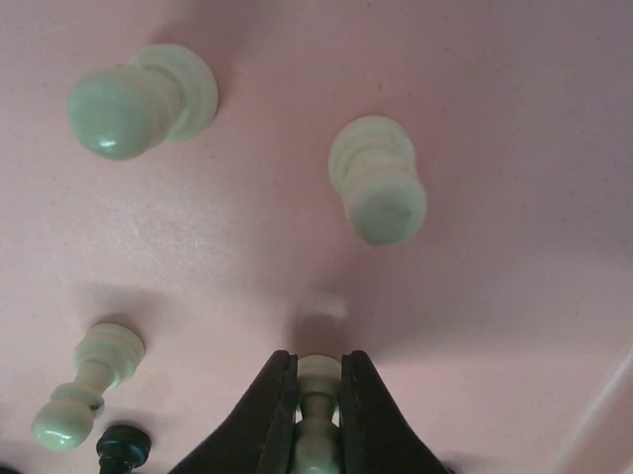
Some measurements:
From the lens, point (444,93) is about 69 mm away.
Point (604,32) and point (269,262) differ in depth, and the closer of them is point (604,32).
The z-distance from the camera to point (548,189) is 76 mm.
